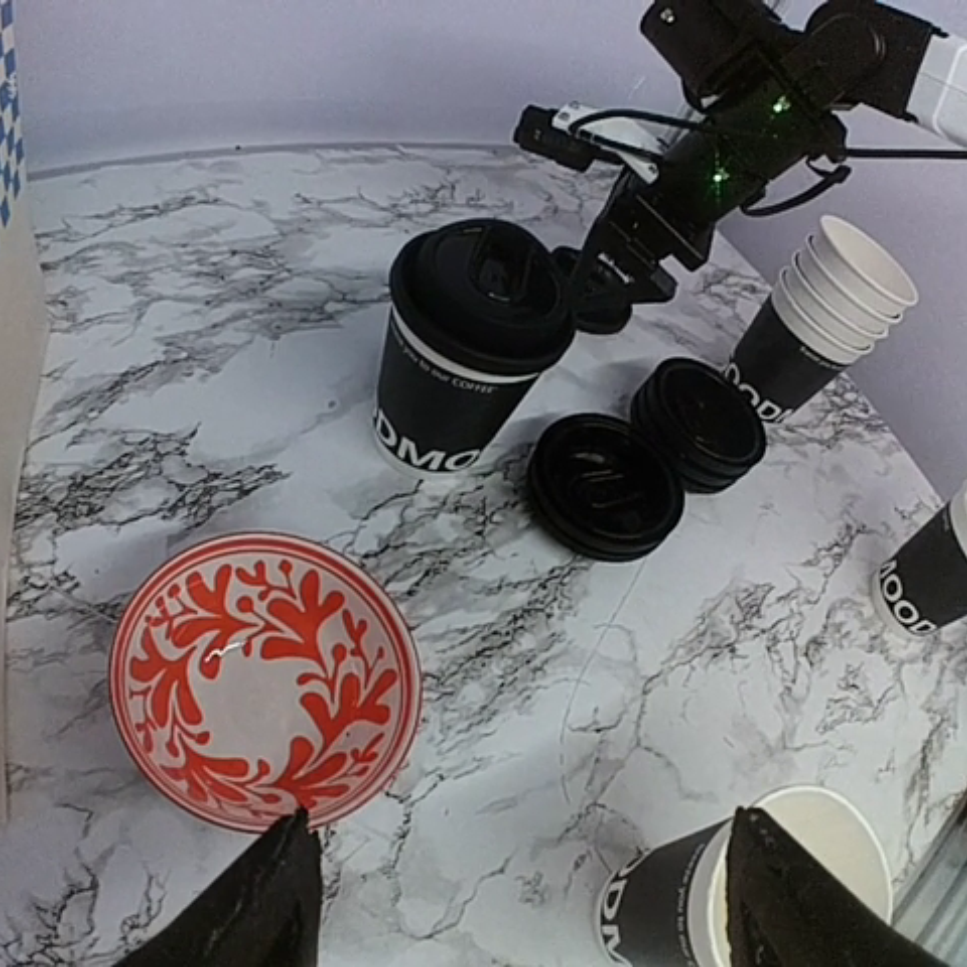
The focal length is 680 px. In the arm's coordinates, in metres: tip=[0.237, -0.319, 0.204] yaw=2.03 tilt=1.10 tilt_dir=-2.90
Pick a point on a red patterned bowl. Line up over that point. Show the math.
Red patterned bowl: pixel (264, 663)
Spot straight below the gripper: (344, 889)
Gap right in the image ≈ -0.044 m
Gap up in the image ≈ 0.090 m
Image right, in the arm's axes = (cos(yaw), sin(yaw)) = (cos(2.03), sin(2.03)) = (-0.443, 0.896)
Image up, in the arm's axes = (-sin(yaw), cos(yaw)) = (-0.896, -0.443)
Move = gap right × image right + gap up × image up = -0.044 × (-0.443, 0.896) + 0.090 × (-0.896, -0.443) = (-0.061, -0.079) m
Target = tip + move = (0.237, -0.319) + (-0.061, -0.079) = (0.176, -0.398) m
Length of the move = √((-0.061)² + (-0.079)²) = 0.100 m
Lined up before the move (within 0.02 m)? 0.100 ≥ 0.02, so no
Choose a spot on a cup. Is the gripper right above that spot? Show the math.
Cup: pixel (478, 323)
Spot straight below the gripper: (344, 889)
Gap right in the image ≈ 0.014 m
Gap up in the image ≈ 0.208 m
Image right, in the arm's axes = (cos(yaw), sin(yaw)) = (cos(2.03), sin(2.03)) = (-0.443, 0.896)
Image up, in the arm's axes = (-sin(yaw), cos(yaw)) = (-0.896, -0.443)
Move = gap right × image right + gap up × image up = 0.014 × (-0.443, 0.896) + 0.208 × (-0.896, -0.443) = (-0.193, -0.080) m
Target = tip + move = (0.237, -0.319) + (-0.193, -0.080) = (0.044, -0.399) m
Length of the move = √((-0.193)² + (-0.080)²) = 0.209 m
Lined up (within 0.02 m)? 0.209 ≥ 0.02, so no
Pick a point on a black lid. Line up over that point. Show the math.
Black lid: pixel (605, 492)
Spot straight below the gripper: (344, 889)
Gap right in the image ≈ 0.121 m
Gap up in the image ≈ 0.213 m
Image right, in the arm's axes = (cos(yaw), sin(yaw)) = (cos(2.03), sin(2.03)) = (-0.443, 0.896)
Image up, in the arm's axes = (-sin(yaw), cos(yaw)) = (-0.896, -0.443)
Move = gap right × image right + gap up × image up = 0.121 × (-0.443, 0.896) + 0.213 × (-0.896, -0.443) = (-0.244, 0.014) m
Target = tip + move = (0.237, -0.319) + (-0.244, 0.014) = (-0.007, -0.305) m
Length of the move = √((-0.244)² + 0.014²) = 0.244 m
Lined up before the move (within 0.02 m)? 0.244 ≥ 0.02, so no
